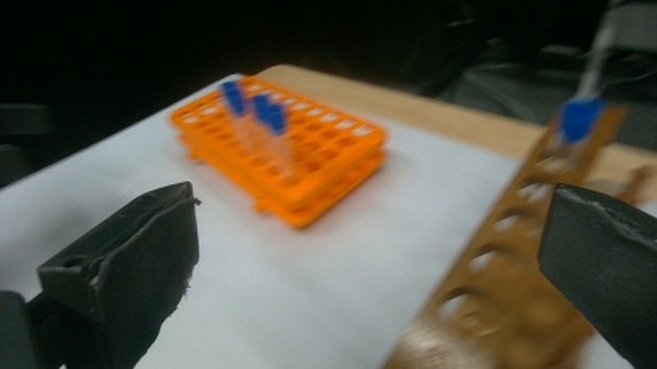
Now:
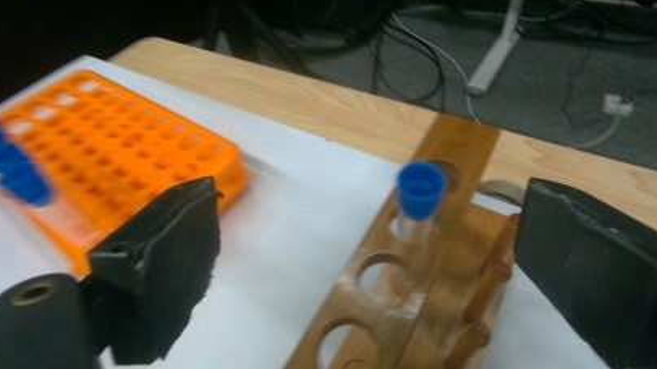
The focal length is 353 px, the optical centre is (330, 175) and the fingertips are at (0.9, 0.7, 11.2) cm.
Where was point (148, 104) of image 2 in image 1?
[304, 99]
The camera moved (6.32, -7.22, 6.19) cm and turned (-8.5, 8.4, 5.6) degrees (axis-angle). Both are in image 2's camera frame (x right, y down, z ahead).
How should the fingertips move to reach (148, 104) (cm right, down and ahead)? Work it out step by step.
Match in image 1: (304, 99)
Lens distortion: small
With the camera's turn undone = (304, 99) rotated by (8.5, -8.4, -5.6) degrees = (238, 45)
Disparity in x = 238 - 148 = 90 px
Pixels from centre = 238 - 330 = -92 px
Depth = (focal length * move right - pixels from centre * move ahead) / disparity = (353 * 6.32 - (-92) * 6.19) / 90 = (2230.96 - (-569.48)) / 90 = 2800.44 / 90 = 31.1 cm
Right of the camera: about -16.2 cm
Down from the camera: about -6.3 cm
From the fingertips = (right, down, depth) - fingertips = (-16.2, -6.3, 31.1) - (0.9, 0.7, 11.2) = (-17.1, -7.0, 19.9) cm
Would closing now pinch that exact spot? no
